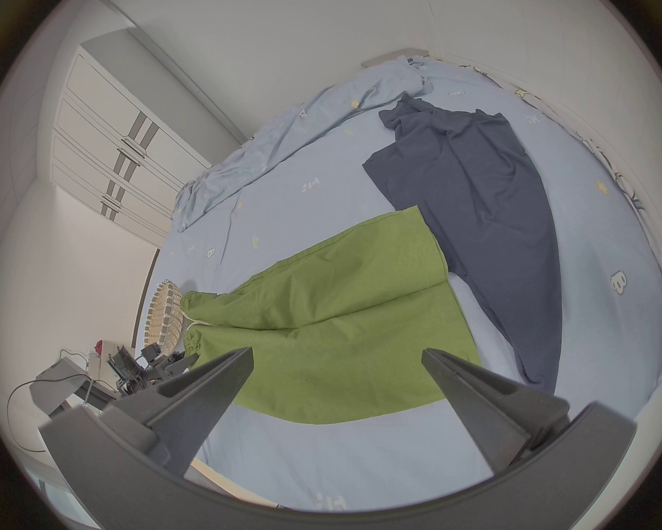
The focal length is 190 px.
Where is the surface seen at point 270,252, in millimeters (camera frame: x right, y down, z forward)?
(-135, -28, 406)

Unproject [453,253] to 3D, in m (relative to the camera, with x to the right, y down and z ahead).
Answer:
(0.164, -0.015, 0.221)

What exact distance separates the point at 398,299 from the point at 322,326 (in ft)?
0.365

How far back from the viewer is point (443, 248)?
23.1 centimetres

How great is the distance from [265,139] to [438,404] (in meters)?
0.913

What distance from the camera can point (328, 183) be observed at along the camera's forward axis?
0.413 metres

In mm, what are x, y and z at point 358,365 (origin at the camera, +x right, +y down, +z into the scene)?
(35, 129, 222)

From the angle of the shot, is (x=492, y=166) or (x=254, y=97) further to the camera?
(x=254, y=97)

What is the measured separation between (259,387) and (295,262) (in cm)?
22.3

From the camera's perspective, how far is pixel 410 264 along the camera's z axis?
0.229m

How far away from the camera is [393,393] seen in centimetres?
19.1

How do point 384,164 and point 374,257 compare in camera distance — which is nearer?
point 374,257

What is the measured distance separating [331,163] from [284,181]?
6.20 inches

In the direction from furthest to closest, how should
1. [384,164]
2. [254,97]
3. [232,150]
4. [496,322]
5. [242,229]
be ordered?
[232,150], [254,97], [242,229], [384,164], [496,322]

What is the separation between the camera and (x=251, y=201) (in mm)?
562

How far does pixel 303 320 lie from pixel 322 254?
0.341 ft

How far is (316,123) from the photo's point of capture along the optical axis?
529 mm

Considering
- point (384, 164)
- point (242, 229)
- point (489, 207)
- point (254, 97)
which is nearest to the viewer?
point (489, 207)

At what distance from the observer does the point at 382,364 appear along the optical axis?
0.692 feet

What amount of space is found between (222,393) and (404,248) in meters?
0.243

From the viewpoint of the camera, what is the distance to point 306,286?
0.862 feet

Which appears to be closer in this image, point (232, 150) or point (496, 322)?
point (496, 322)

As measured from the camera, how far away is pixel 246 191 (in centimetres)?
61.6
